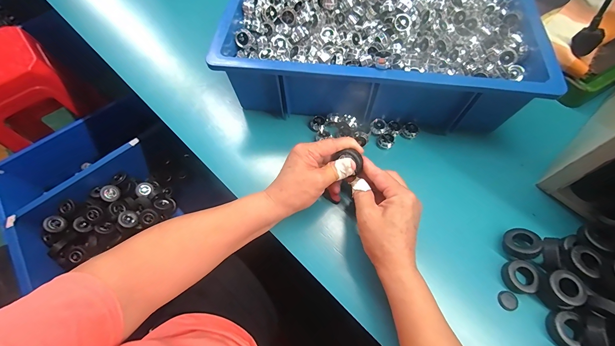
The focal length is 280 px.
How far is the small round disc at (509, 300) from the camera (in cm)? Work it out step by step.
Opposite edges: (497, 300), (518, 300)
Physical size ≈ 2.4 cm
Size in pixels = 518 − 497 = 21 px
Distance = focal length × physical size ÷ size in pixels = 280 × 2.4 ÷ 21 = 32.0 cm
